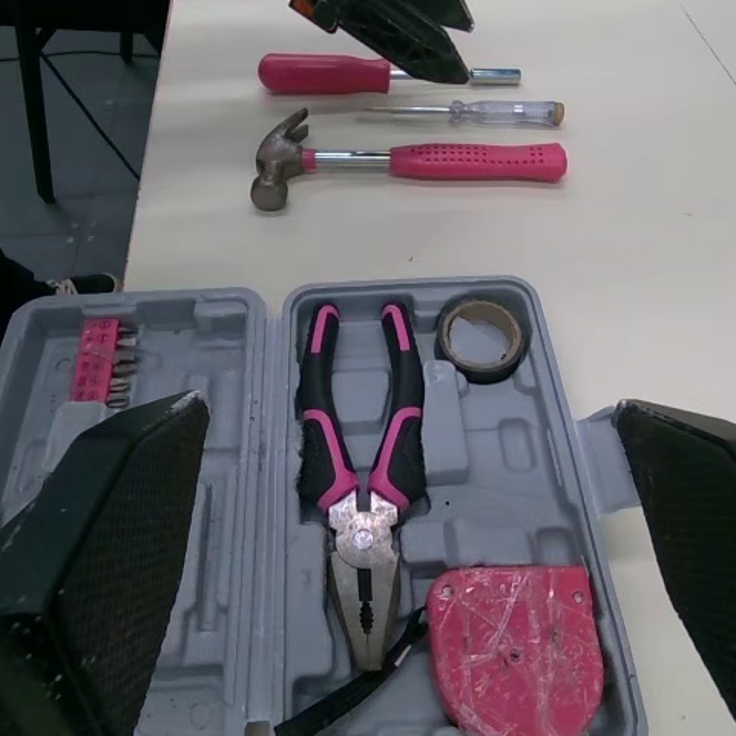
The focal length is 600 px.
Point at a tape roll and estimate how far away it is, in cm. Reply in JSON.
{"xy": [473, 310], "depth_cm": 27.9}
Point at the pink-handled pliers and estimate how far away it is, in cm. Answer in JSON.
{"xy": [364, 581], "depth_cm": 21.0}
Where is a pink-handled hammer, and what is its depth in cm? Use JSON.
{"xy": [282, 160], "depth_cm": 33.9}
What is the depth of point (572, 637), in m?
0.197
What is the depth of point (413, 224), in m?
0.330
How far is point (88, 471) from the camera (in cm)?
6.6
